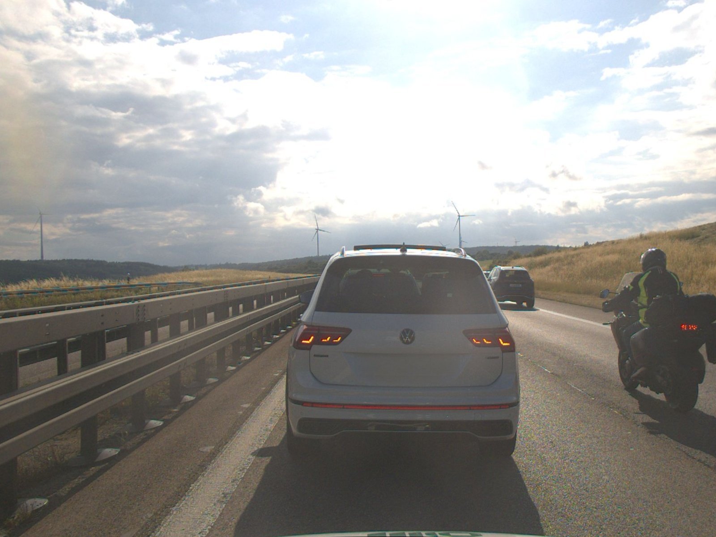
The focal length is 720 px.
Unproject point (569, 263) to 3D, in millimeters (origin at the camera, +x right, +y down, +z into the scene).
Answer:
(21355, -465, 72068)

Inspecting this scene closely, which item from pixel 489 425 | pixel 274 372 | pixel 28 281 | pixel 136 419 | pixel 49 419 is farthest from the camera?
pixel 28 281

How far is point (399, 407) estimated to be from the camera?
16.5 ft

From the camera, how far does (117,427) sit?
788 cm

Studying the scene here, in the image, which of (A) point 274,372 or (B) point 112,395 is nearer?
(B) point 112,395

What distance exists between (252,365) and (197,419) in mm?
4176

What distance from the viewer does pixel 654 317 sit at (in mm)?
8053

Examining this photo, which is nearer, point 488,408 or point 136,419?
point 488,408

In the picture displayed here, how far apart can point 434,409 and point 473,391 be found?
30cm

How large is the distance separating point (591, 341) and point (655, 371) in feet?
25.3

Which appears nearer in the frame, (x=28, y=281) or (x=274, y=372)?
(x=274, y=372)

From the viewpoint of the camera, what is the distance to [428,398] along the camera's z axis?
5.23 m

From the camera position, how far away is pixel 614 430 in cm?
678

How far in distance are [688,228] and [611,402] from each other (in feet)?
248

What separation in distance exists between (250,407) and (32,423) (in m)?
3.64

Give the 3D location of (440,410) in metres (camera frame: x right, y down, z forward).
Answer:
(0.57, 0.93, 4.98)

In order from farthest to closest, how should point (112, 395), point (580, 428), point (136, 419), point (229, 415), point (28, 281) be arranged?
point (28, 281) > point (136, 419) > point (229, 415) > point (580, 428) > point (112, 395)

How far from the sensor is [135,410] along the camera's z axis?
8226mm

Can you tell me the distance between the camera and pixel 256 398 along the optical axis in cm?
842

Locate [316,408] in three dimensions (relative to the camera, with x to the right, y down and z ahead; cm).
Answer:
(-29, 94, 512)

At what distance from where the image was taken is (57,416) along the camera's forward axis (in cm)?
472

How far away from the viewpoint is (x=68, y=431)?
4.67m

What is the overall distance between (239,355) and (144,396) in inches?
212
